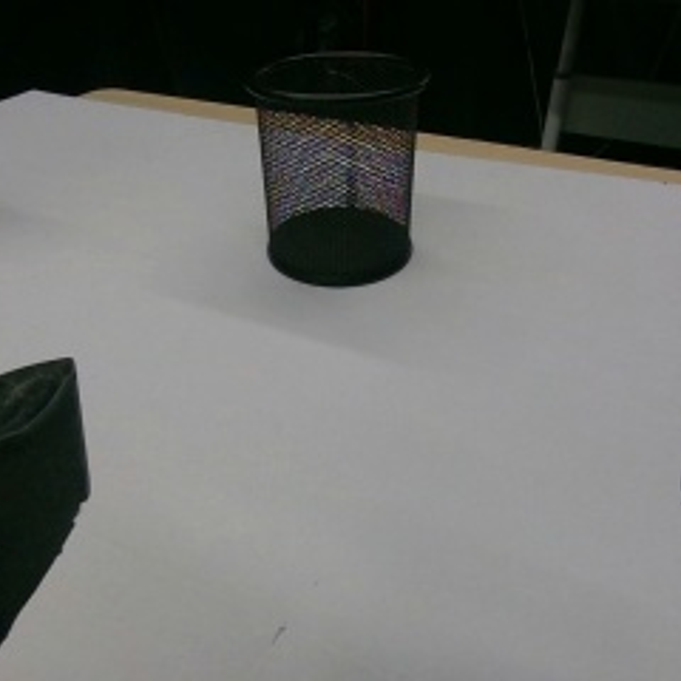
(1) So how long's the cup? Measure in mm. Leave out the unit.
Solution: 127
